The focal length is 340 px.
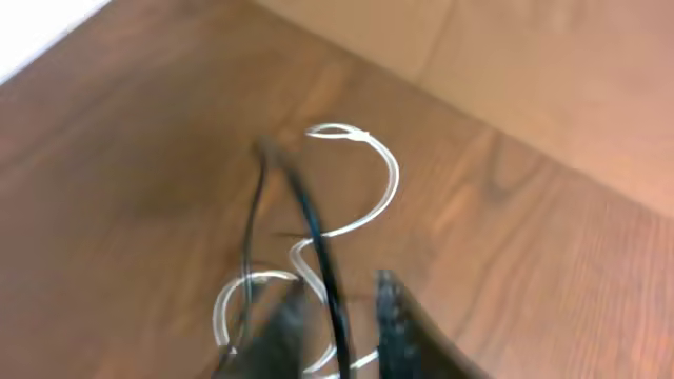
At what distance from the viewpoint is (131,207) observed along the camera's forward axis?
1.182 feet

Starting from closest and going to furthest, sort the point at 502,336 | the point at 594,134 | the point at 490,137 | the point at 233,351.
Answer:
the point at 233,351, the point at 502,336, the point at 594,134, the point at 490,137

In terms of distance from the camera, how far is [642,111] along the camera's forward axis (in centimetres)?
33.0

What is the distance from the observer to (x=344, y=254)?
1.171 feet

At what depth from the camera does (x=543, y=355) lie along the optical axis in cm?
33.2

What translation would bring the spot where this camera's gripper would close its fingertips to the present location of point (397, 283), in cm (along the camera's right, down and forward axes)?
(6.5, 6.3, 25.4)

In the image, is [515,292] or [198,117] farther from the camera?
[198,117]

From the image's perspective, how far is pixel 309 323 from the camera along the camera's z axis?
0.328m

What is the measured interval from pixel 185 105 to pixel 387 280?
0.311m

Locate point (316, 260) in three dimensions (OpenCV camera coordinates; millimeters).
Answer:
(-18, 75, 352)

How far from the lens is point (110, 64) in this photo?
430mm

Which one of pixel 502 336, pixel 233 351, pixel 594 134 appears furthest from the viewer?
pixel 594 134

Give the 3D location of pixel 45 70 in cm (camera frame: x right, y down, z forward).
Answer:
(-35.8, -14.6, 42.0)

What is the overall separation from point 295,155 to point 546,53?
0.278 metres

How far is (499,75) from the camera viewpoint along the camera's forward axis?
1.241 ft

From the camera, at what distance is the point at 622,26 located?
287mm

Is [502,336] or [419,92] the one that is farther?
[419,92]

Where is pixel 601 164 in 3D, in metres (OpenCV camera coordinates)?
(0.312, -0.027, 0.394)

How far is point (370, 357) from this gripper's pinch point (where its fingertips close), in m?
0.260

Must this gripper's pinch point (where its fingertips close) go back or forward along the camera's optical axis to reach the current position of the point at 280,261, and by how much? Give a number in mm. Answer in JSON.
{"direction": "forward", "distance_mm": 254}

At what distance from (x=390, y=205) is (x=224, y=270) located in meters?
0.187

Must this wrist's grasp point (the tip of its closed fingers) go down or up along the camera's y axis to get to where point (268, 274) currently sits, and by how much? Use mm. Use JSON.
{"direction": "down", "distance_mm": 52}

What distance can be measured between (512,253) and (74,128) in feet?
1.688

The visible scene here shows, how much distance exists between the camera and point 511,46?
348 millimetres

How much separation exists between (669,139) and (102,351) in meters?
0.580

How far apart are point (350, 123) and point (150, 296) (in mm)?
285

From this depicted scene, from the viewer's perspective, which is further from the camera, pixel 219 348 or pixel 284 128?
pixel 284 128
